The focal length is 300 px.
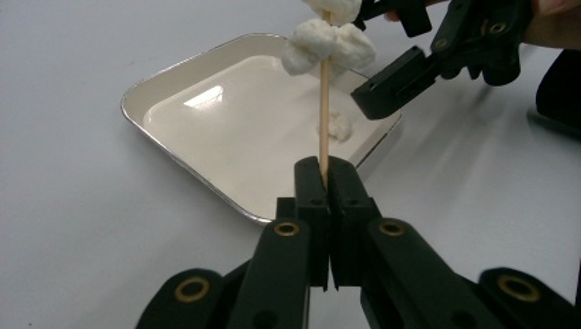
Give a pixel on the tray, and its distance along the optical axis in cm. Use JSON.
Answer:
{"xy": [171, 82], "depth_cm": 21.6}

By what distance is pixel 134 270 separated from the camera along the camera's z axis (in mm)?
138

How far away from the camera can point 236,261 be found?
5.75 inches

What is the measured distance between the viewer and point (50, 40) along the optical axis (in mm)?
255

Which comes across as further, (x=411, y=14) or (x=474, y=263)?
(x=411, y=14)

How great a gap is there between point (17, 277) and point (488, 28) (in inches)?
9.48

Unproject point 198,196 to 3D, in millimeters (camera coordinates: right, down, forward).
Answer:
(-52, 18, 168)

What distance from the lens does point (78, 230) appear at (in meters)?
0.15

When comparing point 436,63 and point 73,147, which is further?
point 73,147

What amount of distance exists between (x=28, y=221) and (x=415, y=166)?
225 mm

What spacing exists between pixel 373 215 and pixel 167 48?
25.7 cm

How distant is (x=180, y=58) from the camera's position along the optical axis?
25.7 cm

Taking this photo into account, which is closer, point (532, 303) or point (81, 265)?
point (532, 303)

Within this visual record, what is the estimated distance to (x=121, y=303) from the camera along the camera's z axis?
0.421ft

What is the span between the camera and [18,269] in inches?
5.25

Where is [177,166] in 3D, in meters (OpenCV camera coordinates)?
(-0.069, 0.001, 0.181)

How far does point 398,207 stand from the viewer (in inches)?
6.98

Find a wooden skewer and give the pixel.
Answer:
[324, 110]

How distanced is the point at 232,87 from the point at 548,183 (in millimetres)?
238
